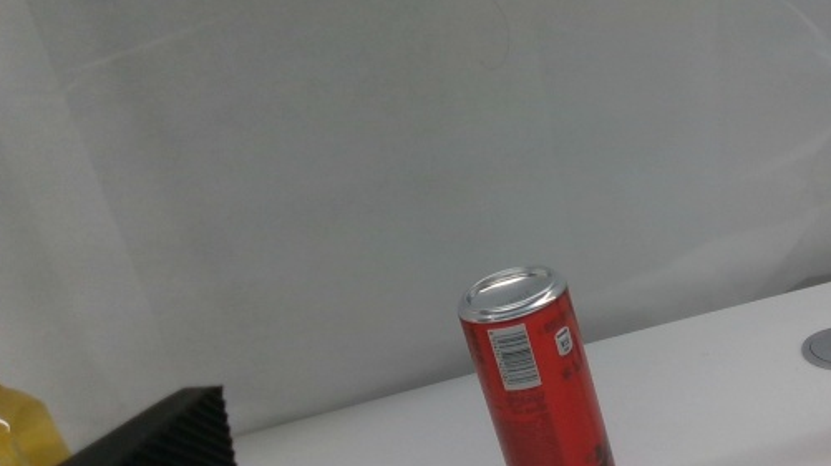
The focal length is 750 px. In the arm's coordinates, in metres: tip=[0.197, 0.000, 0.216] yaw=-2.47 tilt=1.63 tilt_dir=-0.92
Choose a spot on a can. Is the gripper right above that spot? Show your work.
Can: at (516, 309)
Spot straight below the gripper: below the picture
Error right in the picture ≈ -0.021 m
Error up in the picture ≈ 0.208 m
Picture right, in the arm's axes = (cos(yaw), sin(yaw)) = (cos(-2.47), sin(-2.47)) = (-0.783, -0.622)
Picture up, in the arm's axes = (-sin(yaw), cos(yaw)) = (0.622, -0.783)
Move = error right × picture right + error up × picture up = -0.021 × (-0.783, -0.622) + 0.208 × (0.622, -0.783) = (0.146, -0.150) m
Target = tip + move = (0.197, 0.000) + (0.146, -0.150) = (0.343, -0.150) m
Distance to move = √(0.146² + (-0.150)²) = 0.209 m
Lined up (within 0.02 m)? 0.209 ≥ 0.02, so no
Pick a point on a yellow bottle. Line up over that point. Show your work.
Yellow bottle: at (27, 446)
Spot straight below the gripper: below the picture
Error right in the picture ≈ -0.331 m
Error up in the picture ≈ 0.284 m
Picture right, in the arm's axes = (cos(yaw), sin(yaw)) = (cos(-2.47), sin(-2.47)) = (-0.783, -0.622)
Picture up, in the arm's axes = (-sin(yaw), cos(yaw)) = (0.622, -0.783)
Move = error right × picture right + error up × picture up = -0.331 × (-0.783, -0.622) + 0.284 × (0.622, -0.783) = (0.436, -0.016) m
Target = tip + move = (0.197, 0.000) + (0.436, -0.016) = (0.633, -0.016) m
Distance to move = √(0.436² + (-0.016)²) = 0.436 m
Lined up before the move (within 0.02 m)? 0.436 ≥ 0.02, so no
